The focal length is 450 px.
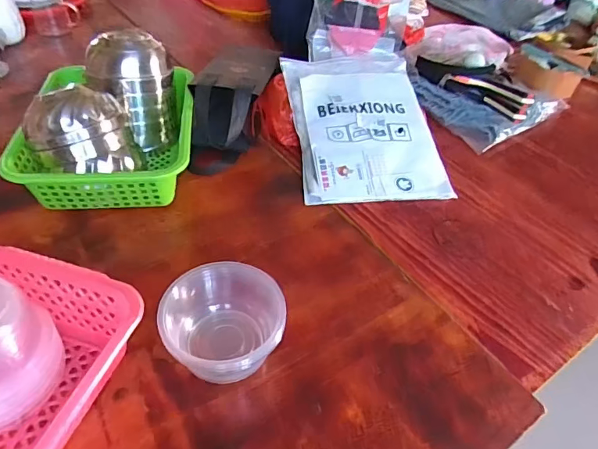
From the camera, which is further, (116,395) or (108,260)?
(108,260)

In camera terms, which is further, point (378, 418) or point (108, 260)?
point (108, 260)

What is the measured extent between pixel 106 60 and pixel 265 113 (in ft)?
0.831

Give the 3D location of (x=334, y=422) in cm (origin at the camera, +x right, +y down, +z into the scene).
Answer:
(3.4, 18.5, 41.9)

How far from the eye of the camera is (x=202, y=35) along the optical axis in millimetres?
1068

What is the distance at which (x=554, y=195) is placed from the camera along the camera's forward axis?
68.9cm

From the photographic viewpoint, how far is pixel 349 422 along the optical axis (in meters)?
0.421

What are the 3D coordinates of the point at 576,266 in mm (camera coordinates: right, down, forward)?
(367, 55, 594)

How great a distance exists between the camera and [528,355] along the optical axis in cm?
48.8

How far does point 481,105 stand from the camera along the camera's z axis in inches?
32.13

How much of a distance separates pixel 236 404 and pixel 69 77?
0.572 metres

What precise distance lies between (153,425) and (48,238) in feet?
0.921

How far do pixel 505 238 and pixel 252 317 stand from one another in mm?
383

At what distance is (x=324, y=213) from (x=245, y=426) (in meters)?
0.301

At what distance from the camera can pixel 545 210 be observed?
67.1 cm

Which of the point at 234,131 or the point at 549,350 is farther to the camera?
the point at 234,131

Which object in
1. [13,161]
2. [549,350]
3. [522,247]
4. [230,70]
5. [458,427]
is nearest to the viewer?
[458,427]

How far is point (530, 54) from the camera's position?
961mm

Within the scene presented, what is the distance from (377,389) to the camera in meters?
0.445

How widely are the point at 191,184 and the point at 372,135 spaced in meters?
0.288

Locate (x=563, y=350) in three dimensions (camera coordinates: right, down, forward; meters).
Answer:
(0.292, 0.139, 0.496)

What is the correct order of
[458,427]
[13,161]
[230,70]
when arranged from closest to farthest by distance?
1. [458,427]
2. [13,161]
3. [230,70]

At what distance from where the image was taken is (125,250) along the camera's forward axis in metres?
0.547
